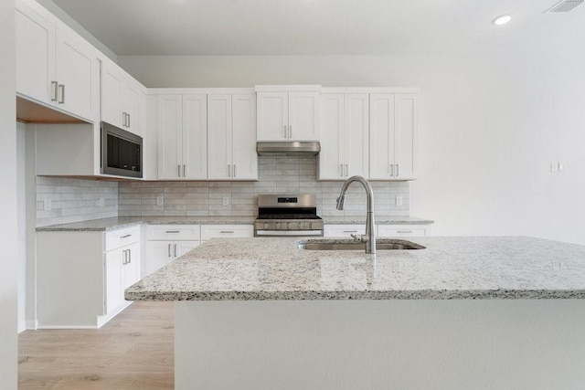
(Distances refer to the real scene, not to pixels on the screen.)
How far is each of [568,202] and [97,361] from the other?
534 cm

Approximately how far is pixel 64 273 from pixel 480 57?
5.11m

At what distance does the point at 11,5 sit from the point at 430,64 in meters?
4.05

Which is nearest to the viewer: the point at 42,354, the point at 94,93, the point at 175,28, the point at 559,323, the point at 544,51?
the point at 559,323

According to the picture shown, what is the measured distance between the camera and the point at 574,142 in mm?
4059

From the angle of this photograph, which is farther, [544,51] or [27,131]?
[544,51]

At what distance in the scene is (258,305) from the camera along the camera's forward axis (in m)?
1.14

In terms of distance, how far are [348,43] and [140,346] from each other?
145 inches

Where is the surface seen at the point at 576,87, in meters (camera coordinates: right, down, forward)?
(3.65, -1.39, 4.07)

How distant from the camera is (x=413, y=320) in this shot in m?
1.15

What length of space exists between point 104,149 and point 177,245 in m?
1.19

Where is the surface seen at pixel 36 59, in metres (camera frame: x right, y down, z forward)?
(-1.67, -0.88, 2.06)

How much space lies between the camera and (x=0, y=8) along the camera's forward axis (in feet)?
4.56

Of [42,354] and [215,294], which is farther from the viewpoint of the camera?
[42,354]

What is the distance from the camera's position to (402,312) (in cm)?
115

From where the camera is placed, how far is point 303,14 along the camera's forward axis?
3.07 metres

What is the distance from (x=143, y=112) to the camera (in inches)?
141

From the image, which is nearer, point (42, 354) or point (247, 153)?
point (42, 354)

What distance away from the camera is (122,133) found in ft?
10.1

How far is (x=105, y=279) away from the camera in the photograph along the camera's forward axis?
2.73m

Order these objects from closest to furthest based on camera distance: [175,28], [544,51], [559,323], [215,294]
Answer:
[215,294] → [559,323] → [175,28] → [544,51]

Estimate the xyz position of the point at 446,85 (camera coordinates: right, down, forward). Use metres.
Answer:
(1.95, -1.39, 4.02)

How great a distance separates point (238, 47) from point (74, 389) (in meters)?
3.55
